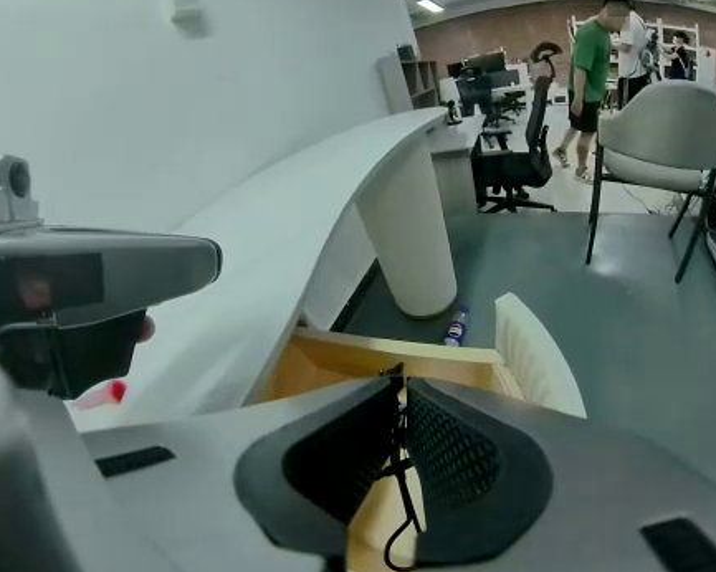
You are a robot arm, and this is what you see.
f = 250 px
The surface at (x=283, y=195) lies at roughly 379 mm from the camera.
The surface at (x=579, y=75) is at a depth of 992 mm.
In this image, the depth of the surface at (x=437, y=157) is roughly 1303 mm.
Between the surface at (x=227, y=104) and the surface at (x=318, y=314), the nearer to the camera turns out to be the surface at (x=227, y=104).
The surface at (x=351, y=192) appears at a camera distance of 289 mm.
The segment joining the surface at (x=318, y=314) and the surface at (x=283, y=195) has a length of 704 mm.
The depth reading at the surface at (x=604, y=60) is 861 mm.
